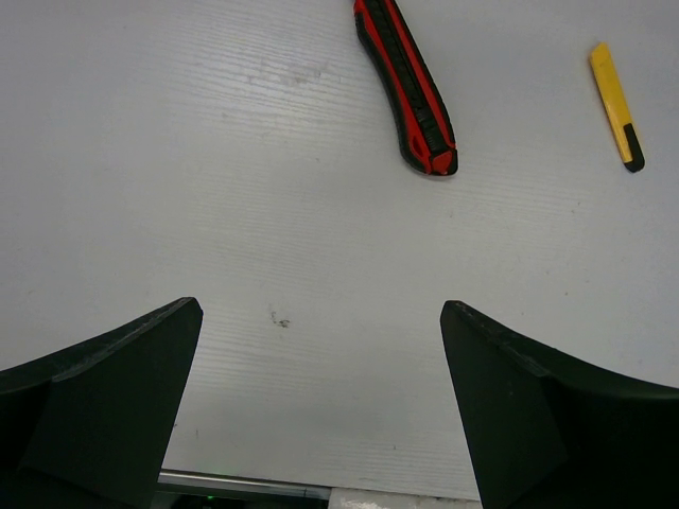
Question: Coming at the red knife seen at (x=408, y=86) from the same side as the yellow knife seen at (x=615, y=106): is that the right or left in the camera image?
Answer: right

Question: Holding the gripper still, which way must the yellow knife seen at (x=615, y=106) be shifted, right or left as the camera sees it, to end up at the gripper?
Answer: left

